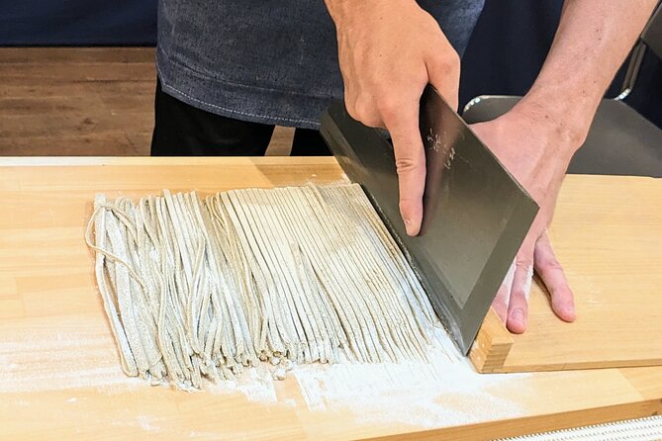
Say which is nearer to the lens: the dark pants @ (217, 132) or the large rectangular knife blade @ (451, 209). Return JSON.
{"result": "large rectangular knife blade"}
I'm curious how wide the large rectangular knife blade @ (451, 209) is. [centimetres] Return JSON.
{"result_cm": 12}
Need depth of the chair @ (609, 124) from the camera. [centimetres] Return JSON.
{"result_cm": 210}
